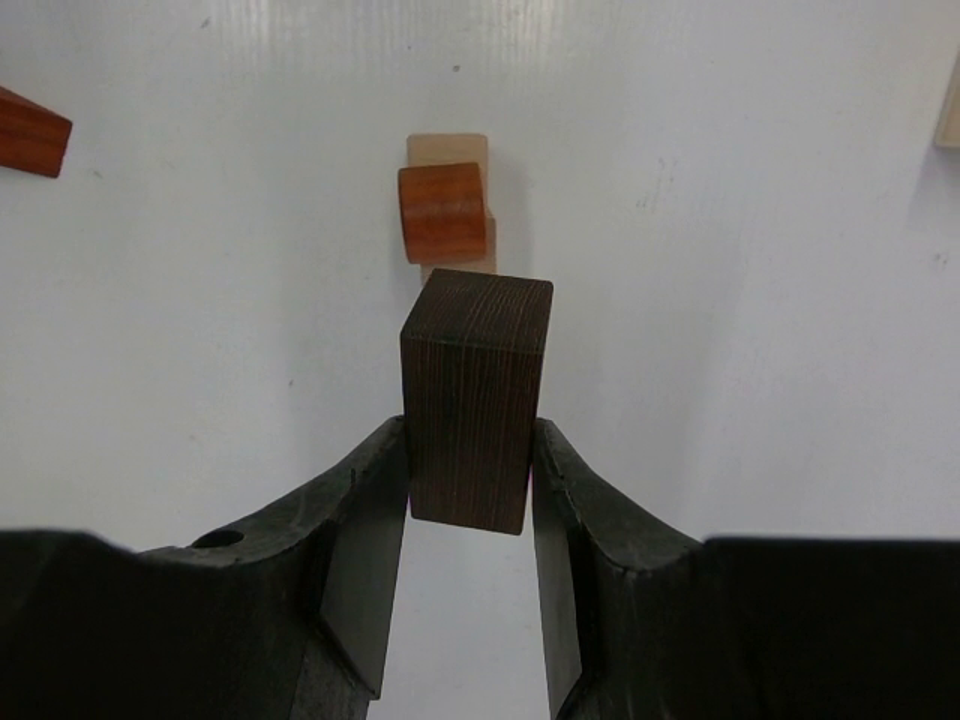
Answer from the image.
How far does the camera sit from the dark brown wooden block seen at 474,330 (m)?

0.120 meters.

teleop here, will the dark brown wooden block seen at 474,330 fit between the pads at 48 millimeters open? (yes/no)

Yes.

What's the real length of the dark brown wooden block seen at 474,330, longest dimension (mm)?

63 millimeters.

